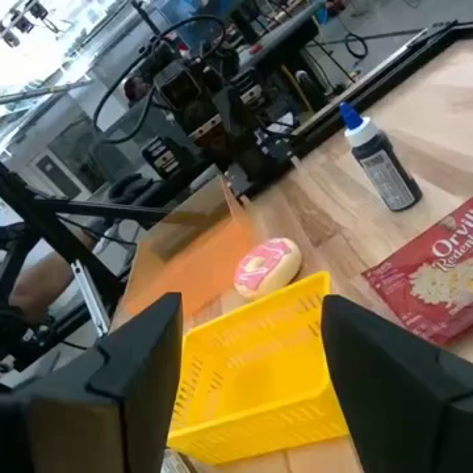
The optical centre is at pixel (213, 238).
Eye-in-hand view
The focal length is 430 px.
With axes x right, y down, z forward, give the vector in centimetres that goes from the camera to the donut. 6.1, 2.9, 45.7
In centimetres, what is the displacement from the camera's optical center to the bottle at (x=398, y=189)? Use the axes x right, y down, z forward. 17.9, -4.6, 41.0
